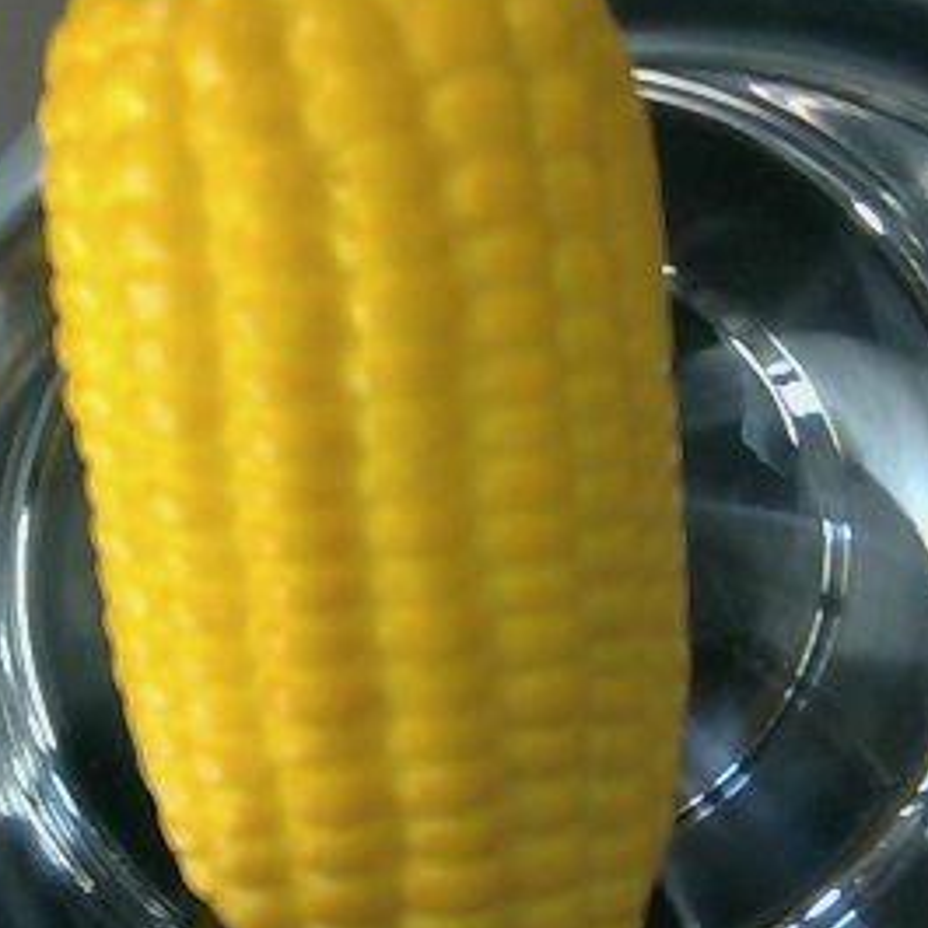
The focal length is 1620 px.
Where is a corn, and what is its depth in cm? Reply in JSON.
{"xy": [355, 208], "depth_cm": 11.3}
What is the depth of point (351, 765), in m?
0.12
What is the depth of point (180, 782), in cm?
12.9
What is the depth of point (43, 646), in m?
0.30
